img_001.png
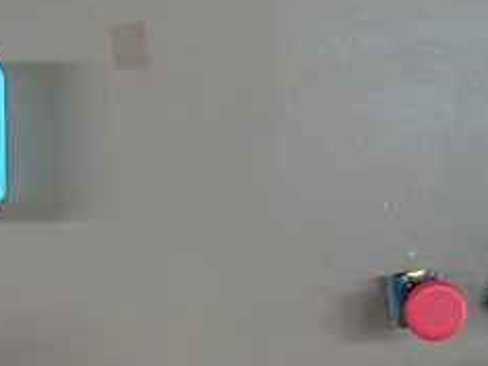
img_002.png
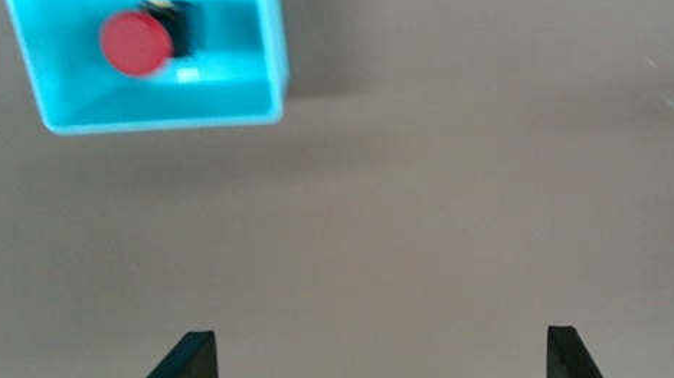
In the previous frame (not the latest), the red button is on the right.
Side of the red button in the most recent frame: left.
